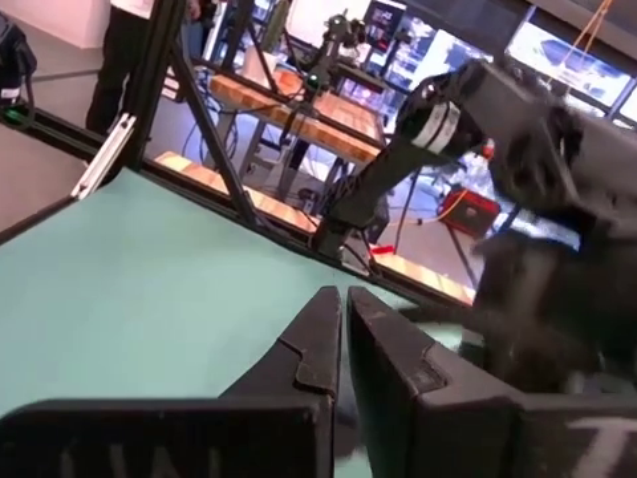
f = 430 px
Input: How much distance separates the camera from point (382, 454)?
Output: 77 millimetres from the camera.
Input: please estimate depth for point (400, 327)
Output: Its depth is about 81 millimetres.
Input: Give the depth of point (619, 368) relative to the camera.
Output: Approximately 152 millimetres.
